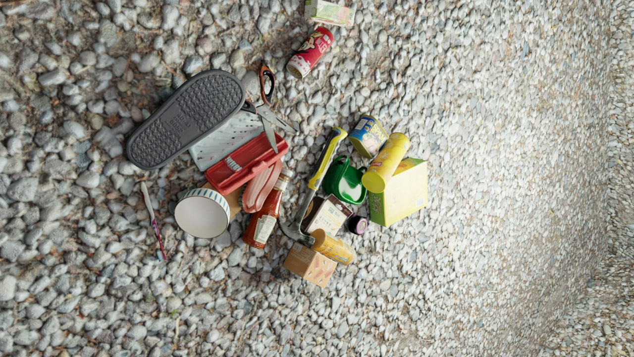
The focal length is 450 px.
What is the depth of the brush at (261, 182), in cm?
106.1
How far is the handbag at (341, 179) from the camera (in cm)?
126.5
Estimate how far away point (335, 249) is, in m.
1.198
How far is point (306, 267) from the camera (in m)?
1.185
